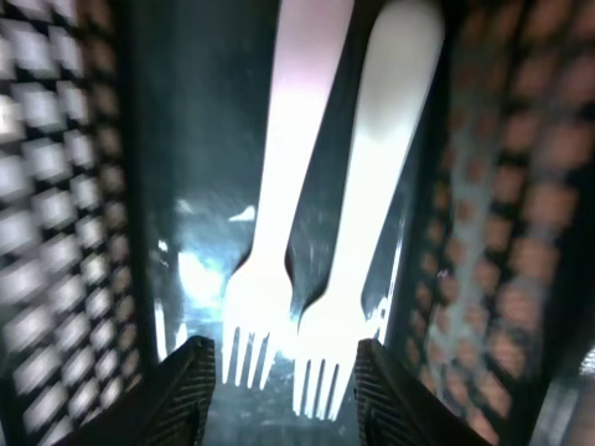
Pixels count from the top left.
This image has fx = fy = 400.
### What is the forward (approach-axis) distance from the jaw tips to the white fork at (405, 39)? Give it in cm. Roughly is fine. Use a full sentence.
Ignoring sideways offset, the white fork at (405, 39) is ahead of the fingertips along the tool axis by 7 cm.

### Sideways and up-down adjustment to point the claw at the white fork at (405, 39)? Give it in cm. Roughly is fine. Use a full sentence.
Centering the claw on the white fork at (405, 39) means moving it 4 cm to the right and 7 cm up.

### Find the depth of the white handle at (312, 20). Give it in cm. Roughly is fine. Use a full sentence.
Looking through the camera, the white handle at (312, 20) is about 13 cm away.

### Which side of the fingers is the white handle at (312, 20) on, and how far over? Give it in cm. Roughly is fine. Use a full sentence.
The side offset from the fingertips to the white handle at (312, 20) works out to 1 cm to the right.

